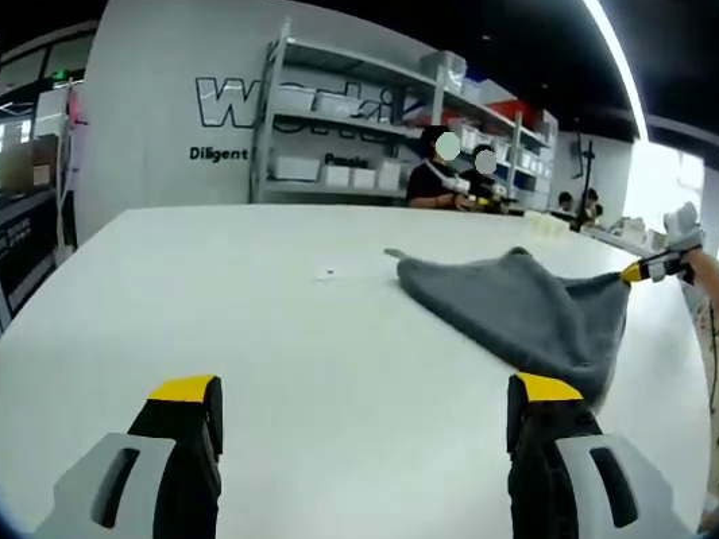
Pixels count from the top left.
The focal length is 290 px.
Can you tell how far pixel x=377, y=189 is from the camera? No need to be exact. Its depth is about 2.54 m.
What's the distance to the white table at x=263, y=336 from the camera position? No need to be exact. That's 0.26 m.
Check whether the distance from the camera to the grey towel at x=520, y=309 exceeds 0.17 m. Yep
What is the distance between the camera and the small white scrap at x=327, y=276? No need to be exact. The small white scrap at x=327, y=276 sits about 0.42 m away.
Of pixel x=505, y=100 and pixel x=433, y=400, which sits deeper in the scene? I think pixel x=505, y=100.
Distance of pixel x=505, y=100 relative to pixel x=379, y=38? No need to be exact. Approximately 2.60 m.
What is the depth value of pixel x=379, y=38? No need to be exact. The camera is 2.37 m from pixel x=379, y=38.
